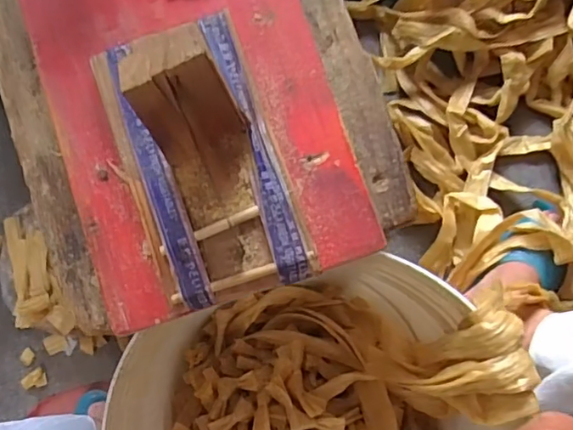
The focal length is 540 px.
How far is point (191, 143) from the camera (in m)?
0.241
